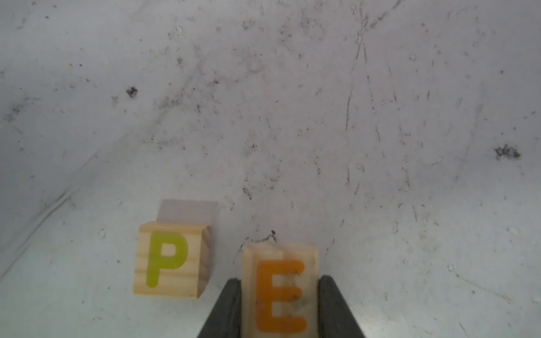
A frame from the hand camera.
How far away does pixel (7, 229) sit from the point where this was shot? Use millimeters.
134 millimeters.

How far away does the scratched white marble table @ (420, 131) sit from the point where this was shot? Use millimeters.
122 millimeters.

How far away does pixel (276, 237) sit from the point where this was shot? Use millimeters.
124 millimeters.

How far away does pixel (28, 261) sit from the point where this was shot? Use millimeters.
132 millimeters.

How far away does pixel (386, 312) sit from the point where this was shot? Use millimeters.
119 millimeters.

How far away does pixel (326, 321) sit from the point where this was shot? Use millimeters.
78 millimeters.

